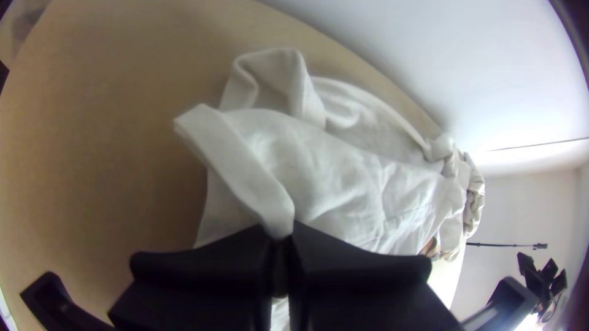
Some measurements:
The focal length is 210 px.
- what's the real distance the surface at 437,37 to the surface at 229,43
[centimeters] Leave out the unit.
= 39.5
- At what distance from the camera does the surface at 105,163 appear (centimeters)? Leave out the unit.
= 11.1
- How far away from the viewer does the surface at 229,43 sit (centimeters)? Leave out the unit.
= 16.3
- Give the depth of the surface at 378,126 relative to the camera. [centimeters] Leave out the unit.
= 24.4
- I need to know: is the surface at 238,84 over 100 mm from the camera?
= yes
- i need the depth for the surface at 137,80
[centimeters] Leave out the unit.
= 12.4
